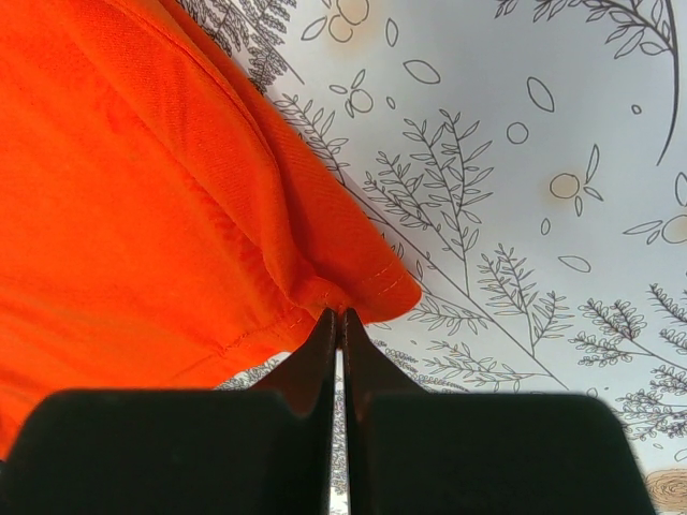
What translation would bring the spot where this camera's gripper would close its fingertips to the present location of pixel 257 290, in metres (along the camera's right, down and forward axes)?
(-0.034, -0.008, 0.025)

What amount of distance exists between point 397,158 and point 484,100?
0.097ft

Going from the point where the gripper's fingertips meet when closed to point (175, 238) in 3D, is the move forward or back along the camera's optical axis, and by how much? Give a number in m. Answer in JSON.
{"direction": "forward", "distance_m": 0.021}

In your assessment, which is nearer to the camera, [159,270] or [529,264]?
[529,264]

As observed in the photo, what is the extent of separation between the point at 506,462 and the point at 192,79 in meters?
0.128

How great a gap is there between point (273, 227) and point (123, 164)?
0.204 ft

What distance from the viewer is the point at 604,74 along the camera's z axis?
4.15 inches

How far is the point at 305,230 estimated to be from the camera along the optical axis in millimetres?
148

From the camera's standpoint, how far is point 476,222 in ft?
0.454

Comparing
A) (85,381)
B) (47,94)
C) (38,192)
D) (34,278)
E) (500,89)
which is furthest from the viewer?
(85,381)

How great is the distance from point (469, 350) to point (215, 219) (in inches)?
4.50

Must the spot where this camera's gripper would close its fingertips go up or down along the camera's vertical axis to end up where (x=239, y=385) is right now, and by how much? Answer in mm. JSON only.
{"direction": "down", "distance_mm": 48}

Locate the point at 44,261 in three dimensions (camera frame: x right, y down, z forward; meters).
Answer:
(-0.140, 0.000, 0.195)

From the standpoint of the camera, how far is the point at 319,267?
6.19 inches

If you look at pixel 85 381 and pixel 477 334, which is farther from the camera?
pixel 85 381

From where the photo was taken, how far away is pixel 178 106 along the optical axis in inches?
5.08

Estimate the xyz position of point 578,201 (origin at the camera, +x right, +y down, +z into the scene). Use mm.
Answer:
(71, -18, 126)

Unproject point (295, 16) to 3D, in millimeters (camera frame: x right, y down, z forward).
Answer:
(-13, -66, 113)

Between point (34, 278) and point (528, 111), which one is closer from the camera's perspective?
point (528, 111)

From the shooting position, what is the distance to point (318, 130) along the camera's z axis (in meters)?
0.131

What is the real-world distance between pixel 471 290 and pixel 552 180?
1.91 inches

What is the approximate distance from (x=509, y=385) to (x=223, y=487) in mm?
176

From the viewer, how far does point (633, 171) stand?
0.386 ft

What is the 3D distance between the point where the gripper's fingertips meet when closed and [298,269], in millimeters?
23

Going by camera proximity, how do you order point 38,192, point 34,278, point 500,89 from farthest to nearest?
point 34,278 > point 38,192 > point 500,89

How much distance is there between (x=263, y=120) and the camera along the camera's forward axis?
0.420 ft

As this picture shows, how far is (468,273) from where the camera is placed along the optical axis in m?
0.151
